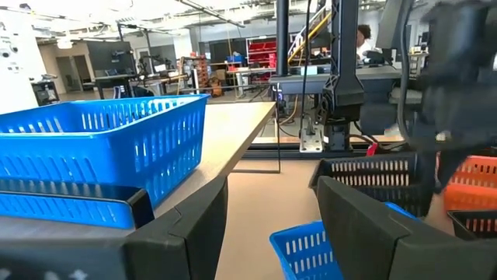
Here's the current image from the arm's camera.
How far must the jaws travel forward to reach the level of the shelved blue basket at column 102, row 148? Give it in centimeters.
In the pointing direction, the distance still to close between the jaws and the shelved blue basket at column 102, row 148 is 0.5cm.

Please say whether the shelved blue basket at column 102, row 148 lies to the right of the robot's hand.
no

